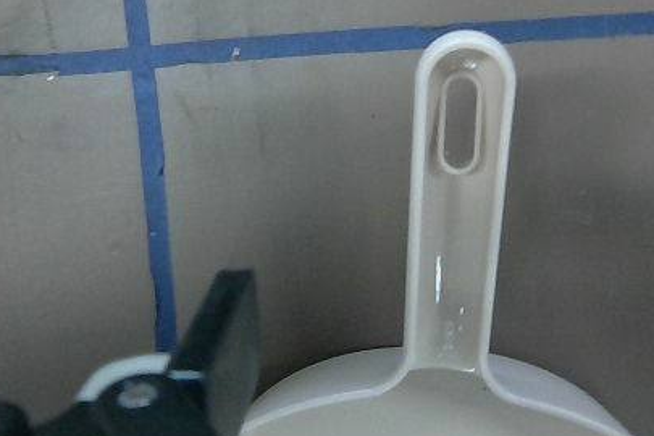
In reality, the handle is 1.6in wide.
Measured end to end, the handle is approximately 5.7in.
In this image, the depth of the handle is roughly 12.7in.
